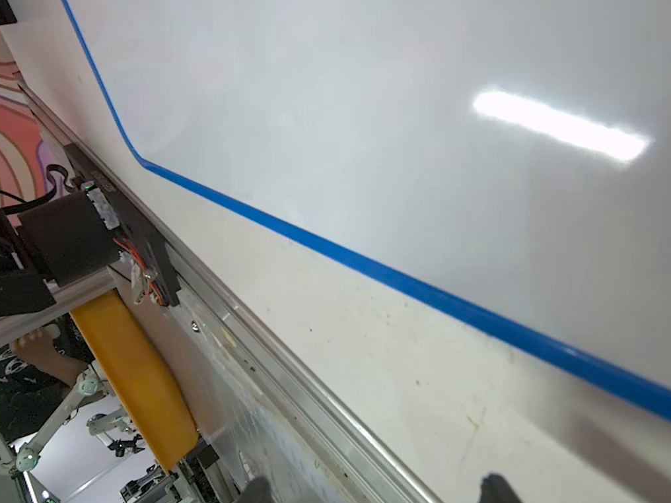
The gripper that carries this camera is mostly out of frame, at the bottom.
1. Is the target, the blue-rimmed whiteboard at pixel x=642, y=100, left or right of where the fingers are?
right
